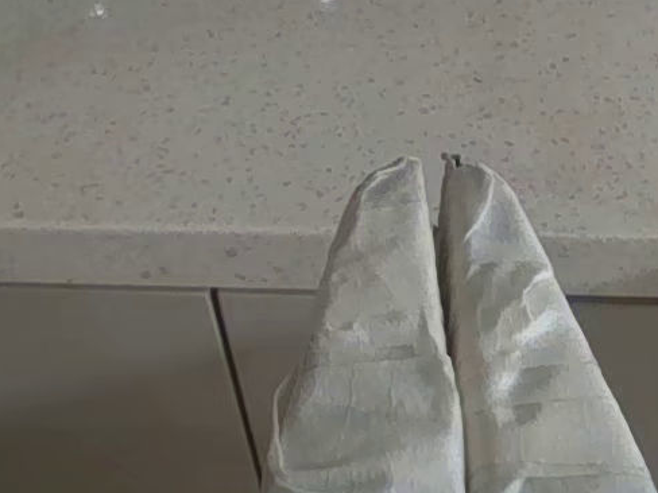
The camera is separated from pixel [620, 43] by 39 cm.
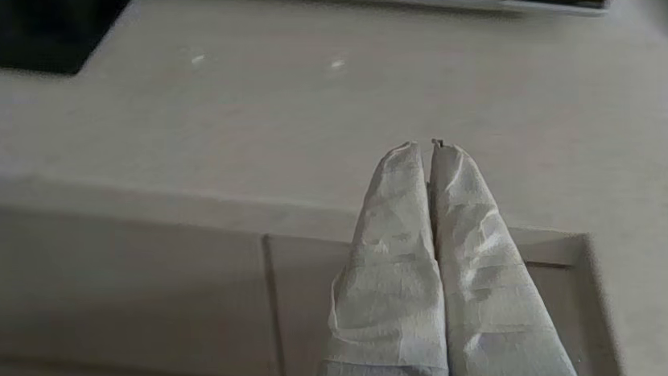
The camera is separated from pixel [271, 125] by 37 cm.
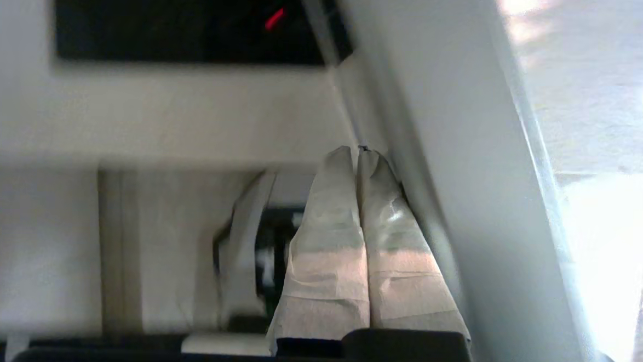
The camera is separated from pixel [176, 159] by 36 cm.
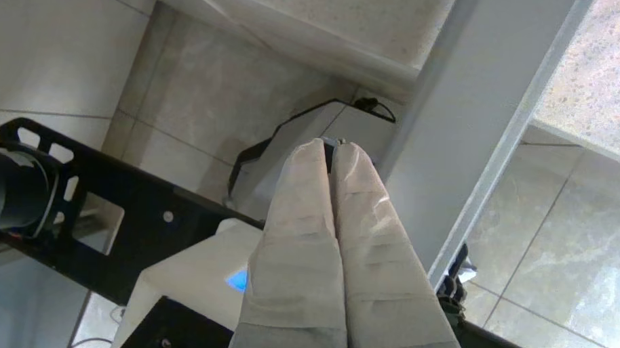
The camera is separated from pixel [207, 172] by 123 cm.
